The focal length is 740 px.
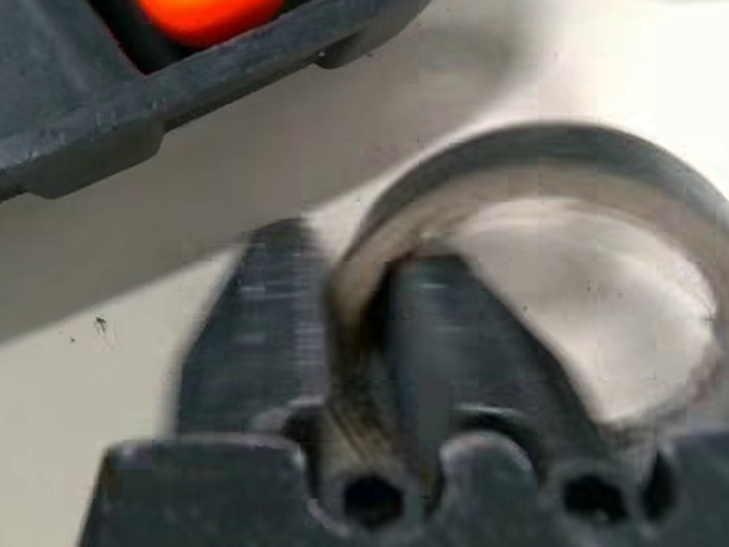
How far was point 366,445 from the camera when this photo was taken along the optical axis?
89mm

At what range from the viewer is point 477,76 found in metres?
0.12

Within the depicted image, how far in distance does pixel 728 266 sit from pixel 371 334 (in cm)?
4.5

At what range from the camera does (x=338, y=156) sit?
110 mm

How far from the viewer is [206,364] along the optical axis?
0.265 feet

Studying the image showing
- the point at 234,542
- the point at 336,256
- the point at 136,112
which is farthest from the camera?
the point at 336,256

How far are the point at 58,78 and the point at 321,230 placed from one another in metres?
0.04

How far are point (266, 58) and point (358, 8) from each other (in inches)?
0.50

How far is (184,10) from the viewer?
95 mm

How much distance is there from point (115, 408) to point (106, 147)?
1.48 inches

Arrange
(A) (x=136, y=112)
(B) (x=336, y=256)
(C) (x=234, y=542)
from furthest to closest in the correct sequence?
(B) (x=336, y=256) → (A) (x=136, y=112) → (C) (x=234, y=542)

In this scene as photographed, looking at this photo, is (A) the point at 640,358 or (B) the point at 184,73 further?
(A) the point at 640,358

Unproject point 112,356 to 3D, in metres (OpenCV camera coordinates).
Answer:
(-0.036, 0.012, 0.102)

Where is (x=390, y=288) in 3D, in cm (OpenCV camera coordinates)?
(0.3, 0.2, 9.7)

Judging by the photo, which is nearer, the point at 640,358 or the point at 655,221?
the point at 655,221

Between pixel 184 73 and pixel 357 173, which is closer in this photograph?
pixel 184 73

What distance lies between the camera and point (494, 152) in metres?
0.10

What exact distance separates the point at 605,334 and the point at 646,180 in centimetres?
3.2

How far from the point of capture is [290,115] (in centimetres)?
11.2

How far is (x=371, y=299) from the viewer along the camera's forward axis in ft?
0.33

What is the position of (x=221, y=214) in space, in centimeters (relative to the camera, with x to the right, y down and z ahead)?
(-2.1, -0.9, 10.7)

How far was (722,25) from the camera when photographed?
12.9 centimetres
